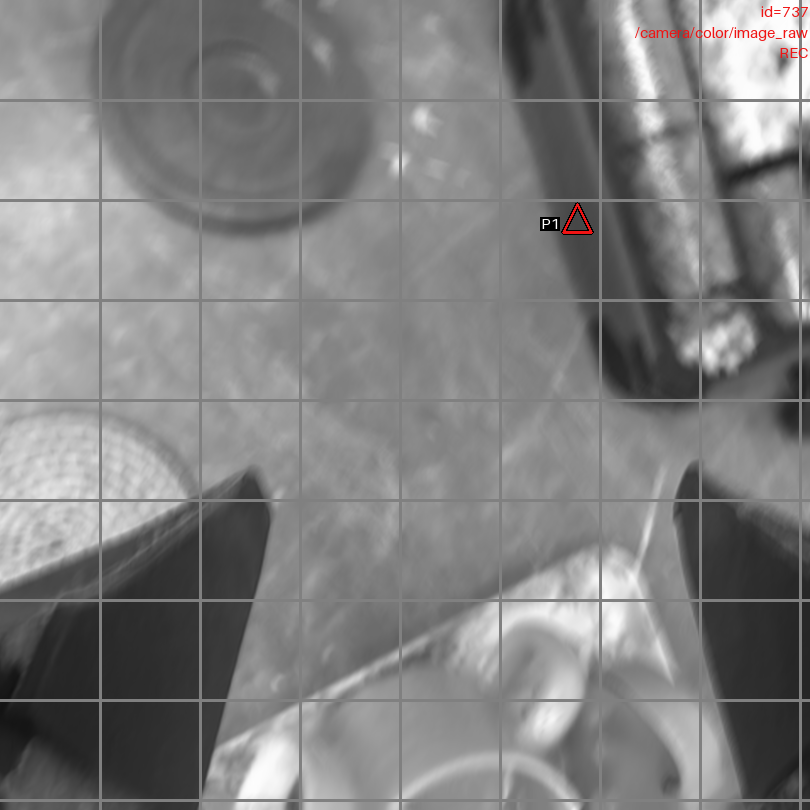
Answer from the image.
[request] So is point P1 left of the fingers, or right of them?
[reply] right
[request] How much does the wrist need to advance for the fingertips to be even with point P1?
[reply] 0.20 m
